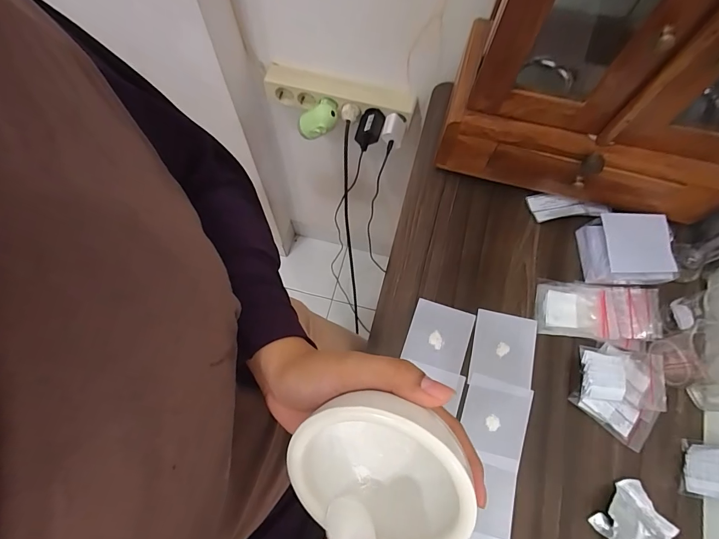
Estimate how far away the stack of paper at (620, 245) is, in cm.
52.7
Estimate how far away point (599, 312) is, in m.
0.512
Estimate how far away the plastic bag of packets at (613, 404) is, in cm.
48.3
